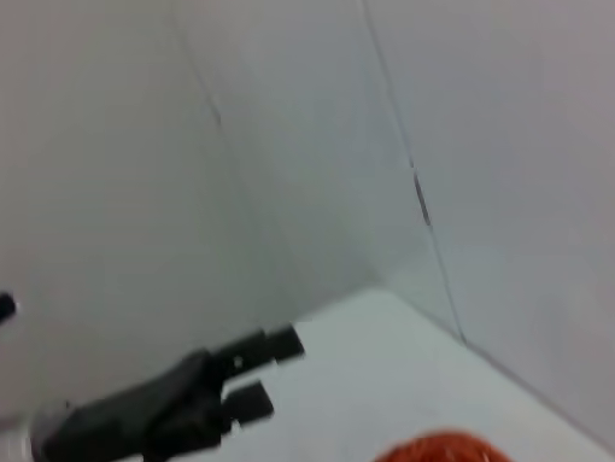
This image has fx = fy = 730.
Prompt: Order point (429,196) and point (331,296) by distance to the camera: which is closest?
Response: Point (429,196)

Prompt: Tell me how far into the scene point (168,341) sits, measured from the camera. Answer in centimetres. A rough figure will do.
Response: ~115 cm

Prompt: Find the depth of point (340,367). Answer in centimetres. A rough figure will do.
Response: ~77 cm

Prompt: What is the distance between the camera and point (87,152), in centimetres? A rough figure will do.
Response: ~103 cm

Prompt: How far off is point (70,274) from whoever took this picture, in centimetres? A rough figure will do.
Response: ~107 cm

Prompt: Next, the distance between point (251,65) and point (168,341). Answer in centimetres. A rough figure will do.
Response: ~46 cm

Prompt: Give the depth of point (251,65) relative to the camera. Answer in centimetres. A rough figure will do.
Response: ~94 cm

